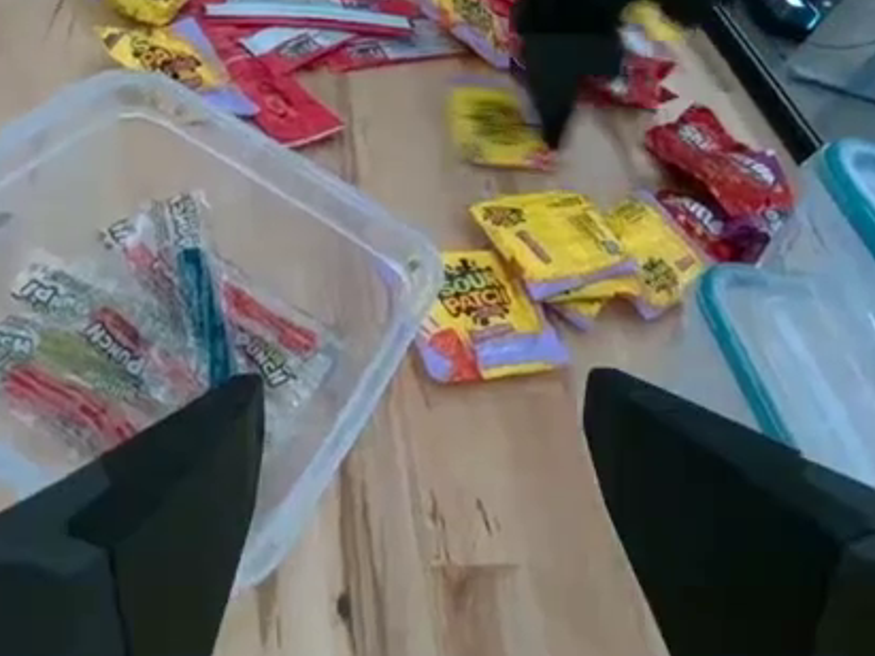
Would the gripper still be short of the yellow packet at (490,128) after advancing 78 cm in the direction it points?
no
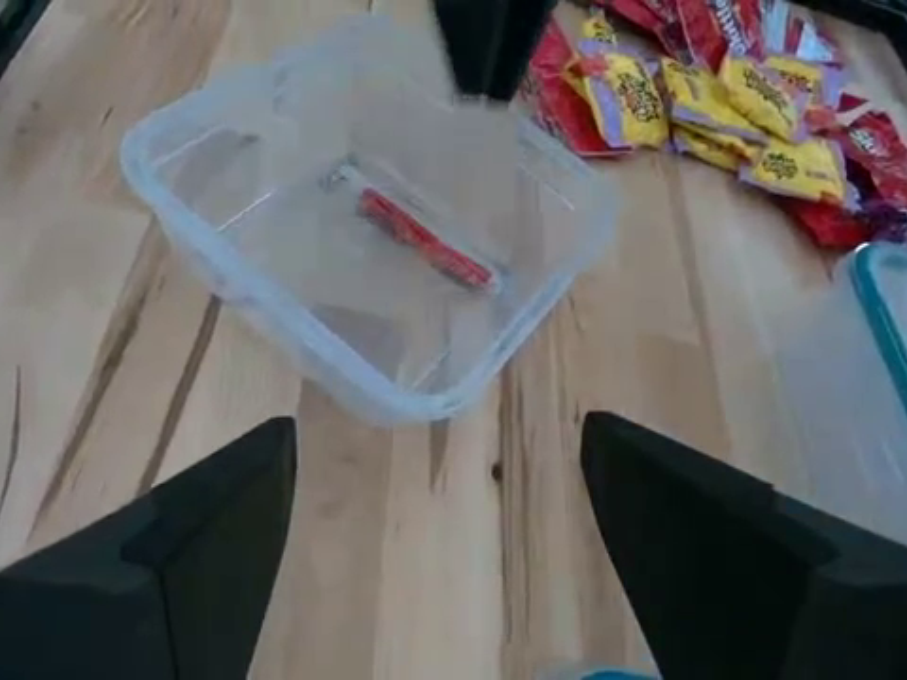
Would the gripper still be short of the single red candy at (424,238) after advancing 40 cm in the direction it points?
no
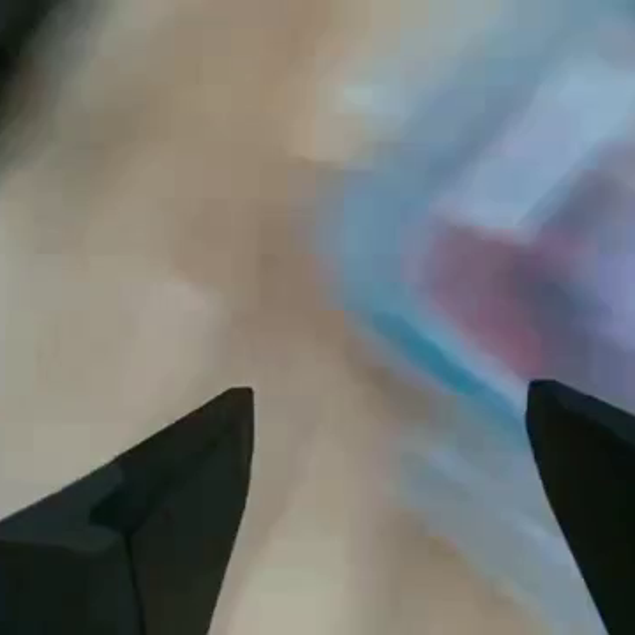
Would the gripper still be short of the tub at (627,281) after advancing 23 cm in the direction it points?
no
